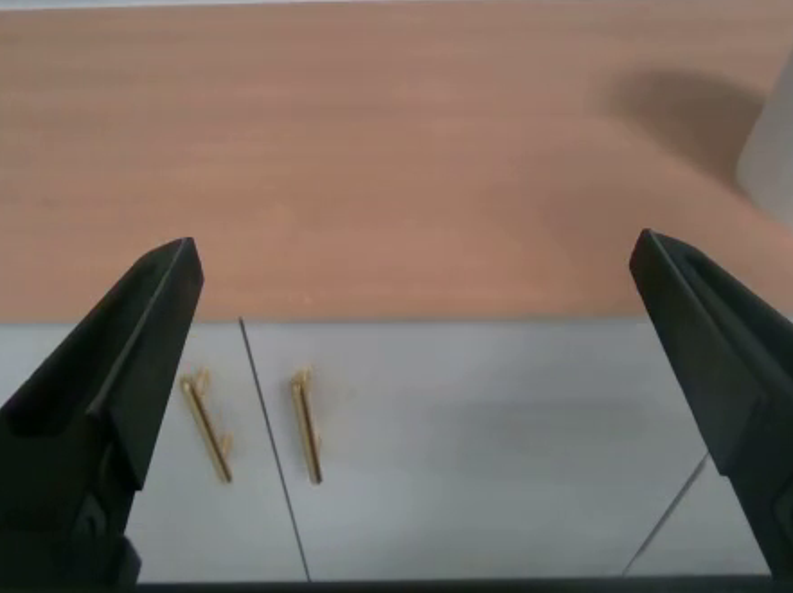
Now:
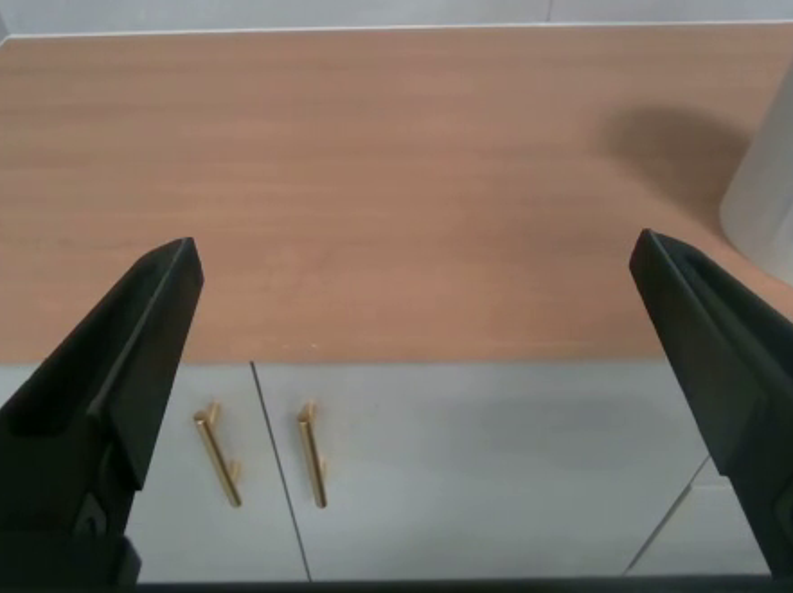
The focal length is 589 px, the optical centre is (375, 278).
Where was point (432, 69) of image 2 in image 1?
[433, 36]
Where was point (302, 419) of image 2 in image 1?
[296, 384]
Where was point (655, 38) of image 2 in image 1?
[663, 7]
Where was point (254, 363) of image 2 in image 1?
[243, 321]
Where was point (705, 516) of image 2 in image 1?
[717, 496]
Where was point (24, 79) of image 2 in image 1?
[11, 48]
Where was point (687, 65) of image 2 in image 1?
[697, 32]
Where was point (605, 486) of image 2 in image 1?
[613, 461]
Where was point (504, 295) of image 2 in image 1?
[509, 251]
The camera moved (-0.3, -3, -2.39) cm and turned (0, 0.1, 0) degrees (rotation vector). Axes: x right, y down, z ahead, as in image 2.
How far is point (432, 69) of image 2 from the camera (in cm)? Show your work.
In image 1: (433, 36)
Lens distortion: small
Without the rotation = (433, 36) rotated by (0, -0.1, 0) degrees = (432, 36)
Disparity in y = 36 - 69 = -33 px
Pixels from centre = 36 - 278 = -242 px
Depth = (focal length * move down - pixels from centre * move ahead) / disparity = (589 * (-3) - (-242) * (-2.39)) / (-33) = (-1767 - 578.38) / (-33) = -2345.38 / (-33) = 71.1 cm
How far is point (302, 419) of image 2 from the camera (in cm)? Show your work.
In image 1: (296, 384)
Lens distortion: small
Without the rotation = (296, 384) rotated by (0, -0.1, 0) degrees = (295, 384)
Disparity in y = 384 - 419 = -35 px
Pixels from centre = 384 - 278 = 106 px
Depth = (focal length * move down - pixels from centre * move ahead) / disparity = (589 * (-3) - 106 * (-2.39)) / (-35) = (-1767 - (-253.34)) / (-35) = -1513.66 / (-35) = 43.2 cm
